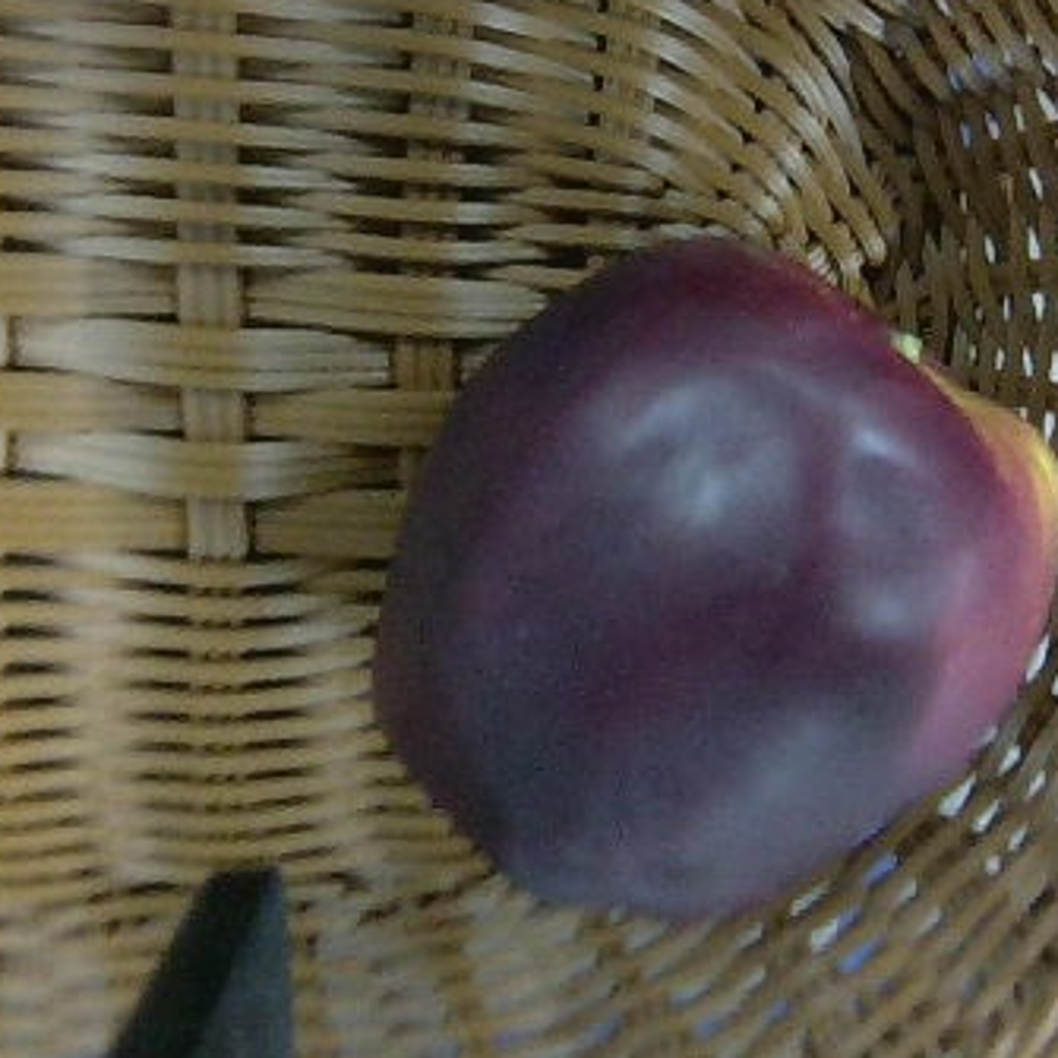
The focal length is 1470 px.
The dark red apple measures 8.6 centimeters across.
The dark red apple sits 18.0 centimeters from the camera.
